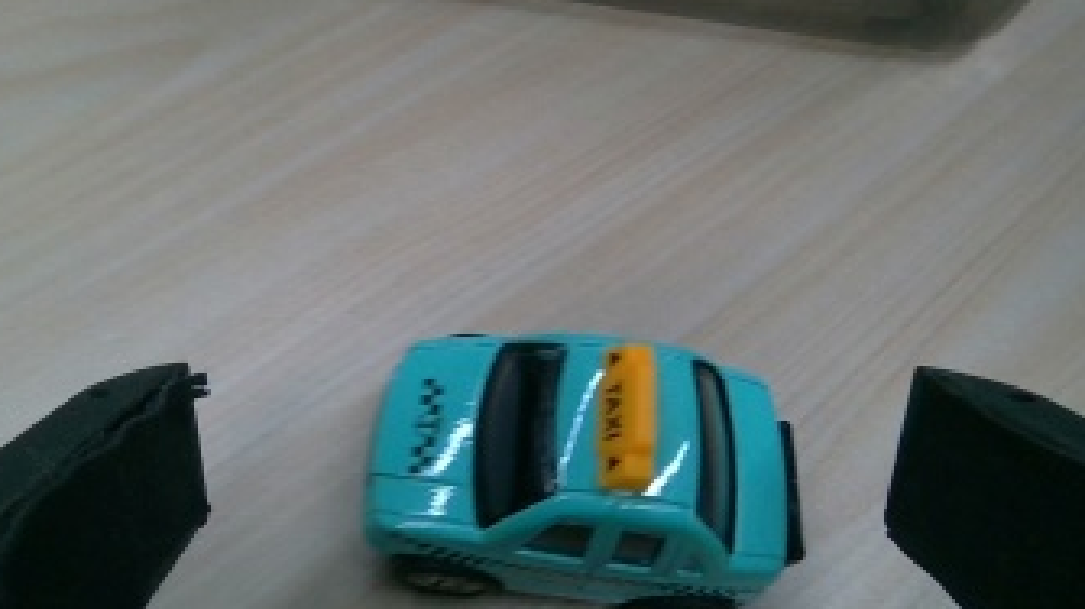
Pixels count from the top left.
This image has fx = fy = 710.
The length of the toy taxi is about 7 cm.
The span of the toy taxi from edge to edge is 4 cm.
